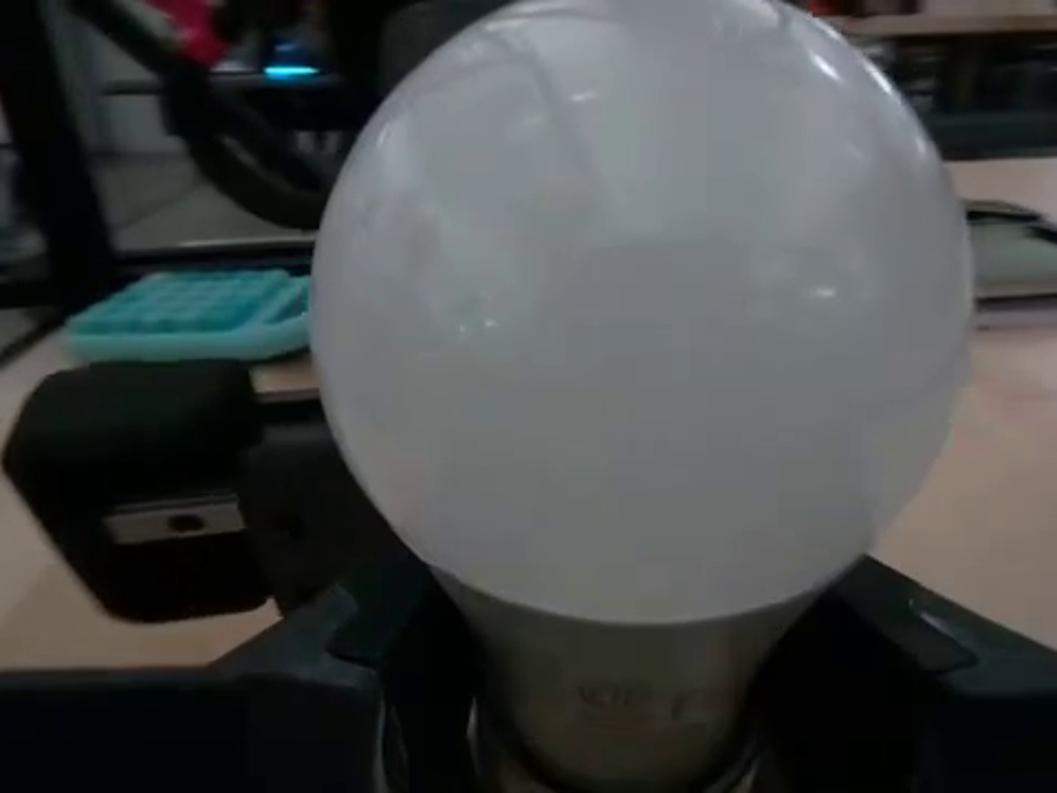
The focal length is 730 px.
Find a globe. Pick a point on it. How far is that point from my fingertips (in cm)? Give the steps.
Where the fingertips would meet: at (608, 527), depth ~ 10.9 cm
Globe: at (641, 309), depth ~ 5.6 cm
Ahead = object depth - fingertip depth = 5.6 - 10.9 = -5.3 cm
Right of the fingertips ~ -0.3 cm
Down from the fingertips ~ -2.6 cm
Straight-line distance = sqrt(ahead**2 + right**2 + down**2) = sqrt((-5.3)**2 + (-0.3)**2 + (-2.6)**2) = 5.9 cm
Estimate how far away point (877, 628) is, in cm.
6.6
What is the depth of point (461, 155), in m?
0.060
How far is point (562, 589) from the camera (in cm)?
6.1
